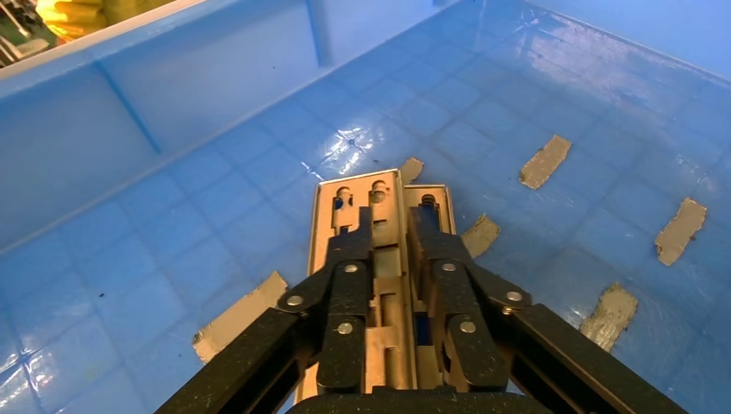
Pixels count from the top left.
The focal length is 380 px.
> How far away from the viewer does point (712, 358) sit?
0.153m
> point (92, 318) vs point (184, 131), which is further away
point (184, 131)
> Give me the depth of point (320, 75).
0.274m
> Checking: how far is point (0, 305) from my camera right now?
0.182m
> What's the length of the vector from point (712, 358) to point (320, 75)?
0.267m
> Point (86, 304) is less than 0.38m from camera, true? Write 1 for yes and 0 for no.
1
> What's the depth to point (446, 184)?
0.213m
